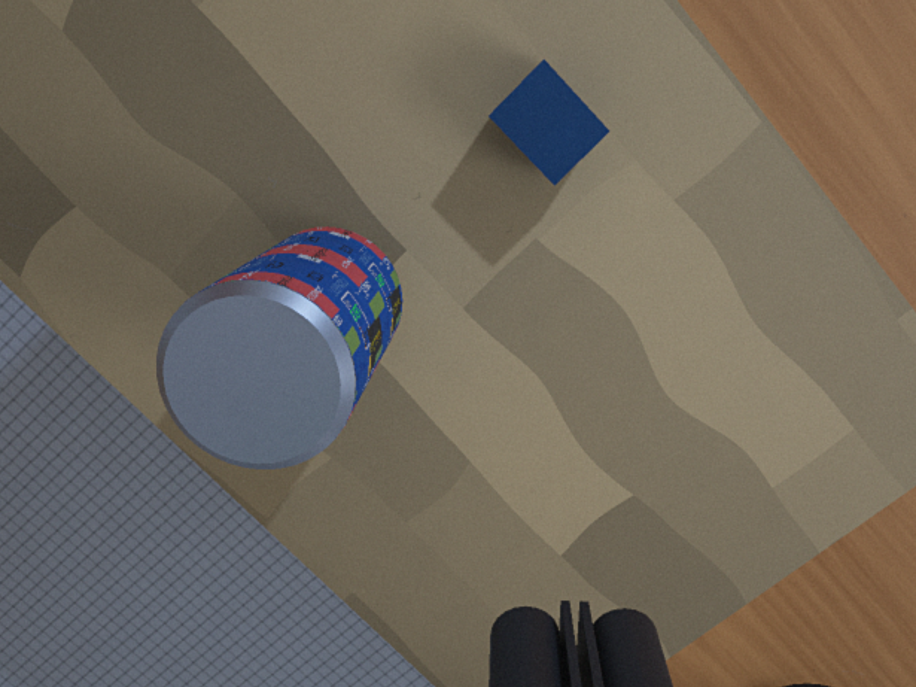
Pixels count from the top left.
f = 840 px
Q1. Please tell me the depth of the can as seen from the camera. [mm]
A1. about 270 mm

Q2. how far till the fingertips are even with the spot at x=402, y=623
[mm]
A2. about 298 mm

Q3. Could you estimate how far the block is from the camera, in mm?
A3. about 325 mm

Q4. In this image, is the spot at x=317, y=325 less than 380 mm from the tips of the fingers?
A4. yes

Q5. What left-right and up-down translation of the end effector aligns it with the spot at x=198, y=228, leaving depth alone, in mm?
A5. 145 mm to the left; 2 mm up

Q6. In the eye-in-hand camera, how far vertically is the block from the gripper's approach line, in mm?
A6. 50 mm up

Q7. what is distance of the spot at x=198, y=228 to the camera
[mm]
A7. about 381 mm

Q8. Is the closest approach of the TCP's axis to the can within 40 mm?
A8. no

